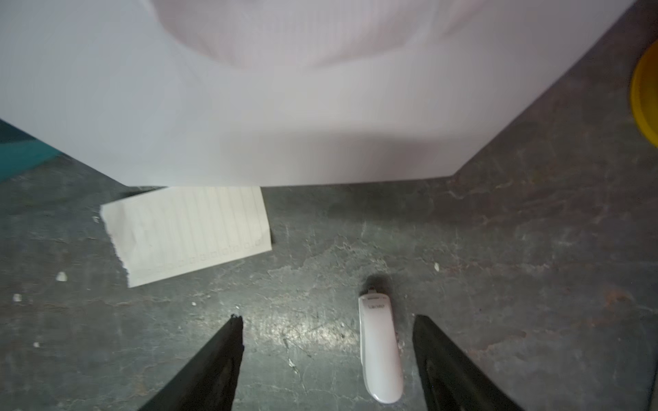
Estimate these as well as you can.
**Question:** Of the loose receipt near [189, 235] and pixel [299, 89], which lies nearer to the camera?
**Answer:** Pixel [299, 89], by the look of it.

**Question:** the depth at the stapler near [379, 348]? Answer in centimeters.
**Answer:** Close to 15.6 cm.

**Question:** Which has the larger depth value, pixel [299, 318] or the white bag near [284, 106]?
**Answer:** Pixel [299, 318] is the more distant one.

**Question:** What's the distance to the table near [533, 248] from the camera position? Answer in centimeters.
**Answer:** Close to 17.8 cm.

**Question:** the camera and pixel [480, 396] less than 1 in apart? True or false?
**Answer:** False

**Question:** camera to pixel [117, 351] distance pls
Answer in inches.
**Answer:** 8.0 in.

